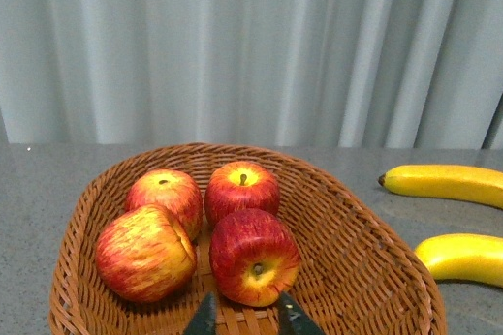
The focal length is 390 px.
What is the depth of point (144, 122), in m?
0.642
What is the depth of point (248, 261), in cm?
26.6
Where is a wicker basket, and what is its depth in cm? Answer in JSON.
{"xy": [362, 285], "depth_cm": 28.1}
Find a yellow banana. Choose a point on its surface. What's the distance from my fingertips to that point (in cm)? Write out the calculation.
Where the fingertips would meet: pixel (238, 297), depth ≈ 10.2 cm
Yellow banana: pixel (459, 256), depth ≈ 32.7 cm
Ahead = object depth - fingertip depth = 32.7 - 10.2 = 22.5 cm
Right of the fingertips ≈ 20.9 cm
Down from the fingertips ≈ 1.3 cm
Total distance = √(ahead² + right² + down²) = √(22.5² + 20.9² + 1.3²) = 30.7 cm
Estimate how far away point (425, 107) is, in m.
0.641
